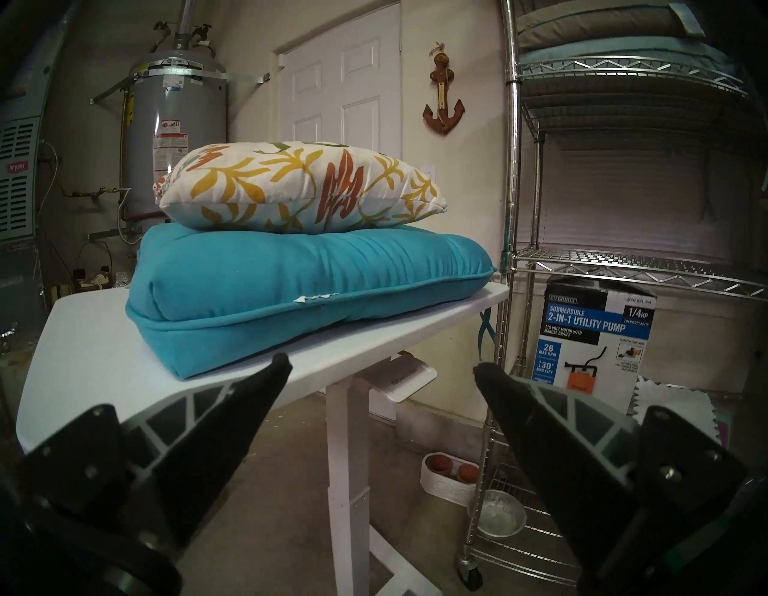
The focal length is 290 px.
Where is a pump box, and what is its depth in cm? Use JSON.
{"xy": [595, 321], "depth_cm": 51.5}
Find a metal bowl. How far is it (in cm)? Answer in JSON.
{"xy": [502, 516], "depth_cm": 80.7}
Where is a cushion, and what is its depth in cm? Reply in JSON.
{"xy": [214, 299], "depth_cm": 16.6}
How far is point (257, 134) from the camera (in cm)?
167.3
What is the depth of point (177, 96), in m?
1.36
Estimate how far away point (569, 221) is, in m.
0.97
